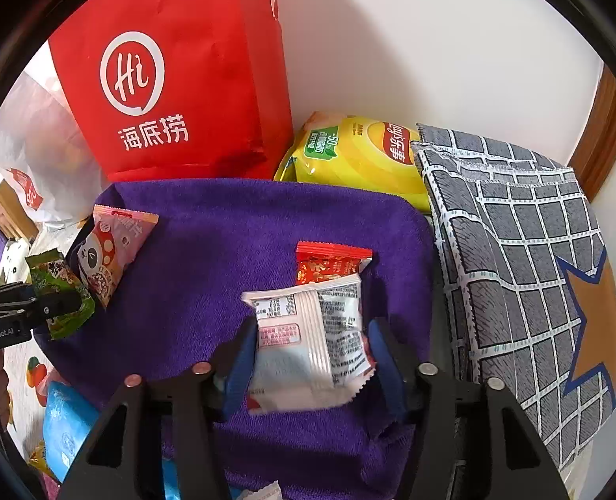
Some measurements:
[INFO] the woven checked cloth at x=523, y=267 → the matt red fabric bag at x=180, y=90 length (cm): 30.5
[INFO] camera depth of the woven checked cloth at x=523, y=267 (cm): 14.2
[INFO] closer to camera (point x=435, y=157 vs point x=295, y=157): point x=435, y=157
[INFO] camera distance point x=413, y=221 minus point x=331, y=410 (cm): 4.5
[INFO] viewer distance to point x=519, y=289 (cm): 13.1
[INFO] the matt red fabric bag at x=180, y=90 depth estimate (cm): 13.5
